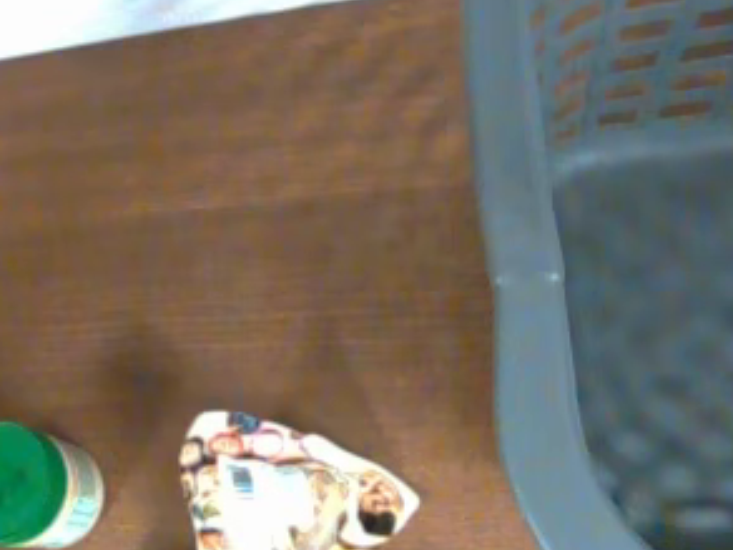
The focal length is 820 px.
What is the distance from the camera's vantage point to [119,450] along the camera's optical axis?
0.49 metres

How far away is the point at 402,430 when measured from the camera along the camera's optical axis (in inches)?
19.10

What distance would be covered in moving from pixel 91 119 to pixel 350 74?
18.8 centimetres

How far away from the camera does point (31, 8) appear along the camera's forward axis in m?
0.56

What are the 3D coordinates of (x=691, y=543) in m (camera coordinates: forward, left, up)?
(0.433, -0.159, -0.135)

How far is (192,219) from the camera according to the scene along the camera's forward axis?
0.54 m

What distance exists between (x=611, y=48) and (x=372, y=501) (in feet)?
0.86

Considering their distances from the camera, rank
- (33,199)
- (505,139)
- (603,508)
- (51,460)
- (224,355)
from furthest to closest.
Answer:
(33,199) > (224,355) > (51,460) > (505,139) > (603,508)

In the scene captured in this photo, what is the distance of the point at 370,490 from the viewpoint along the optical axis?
1.517ft

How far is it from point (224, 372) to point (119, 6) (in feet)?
0.90

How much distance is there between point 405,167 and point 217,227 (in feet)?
0.42

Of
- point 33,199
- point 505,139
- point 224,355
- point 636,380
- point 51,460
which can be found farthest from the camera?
point 33,199

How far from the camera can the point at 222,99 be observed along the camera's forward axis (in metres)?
0.57

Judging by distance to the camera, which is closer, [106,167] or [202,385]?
[202,385]

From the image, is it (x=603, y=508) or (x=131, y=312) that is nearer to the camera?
(x=603, y=508)

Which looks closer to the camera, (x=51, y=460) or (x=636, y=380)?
(x=51, y=460)

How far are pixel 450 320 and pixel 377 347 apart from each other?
4.6 centimetres

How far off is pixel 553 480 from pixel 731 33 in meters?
0.32

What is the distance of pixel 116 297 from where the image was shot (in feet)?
1.74

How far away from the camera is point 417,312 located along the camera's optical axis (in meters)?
0.51

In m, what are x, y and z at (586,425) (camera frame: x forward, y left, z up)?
(0.456, -0.113, -0.081)

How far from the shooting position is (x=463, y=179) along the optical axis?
53.7cm

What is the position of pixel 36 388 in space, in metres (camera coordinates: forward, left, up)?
(0.511, 0.219, -0.074)
